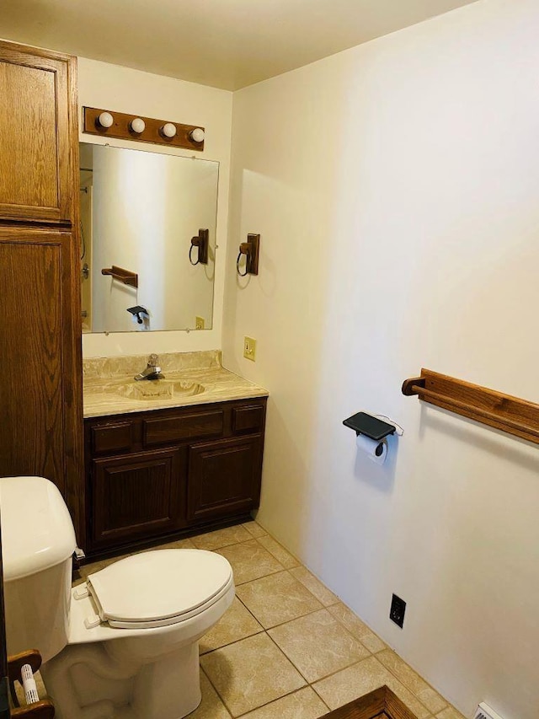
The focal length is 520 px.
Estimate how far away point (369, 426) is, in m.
1.97
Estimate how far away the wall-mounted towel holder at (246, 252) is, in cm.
268.8
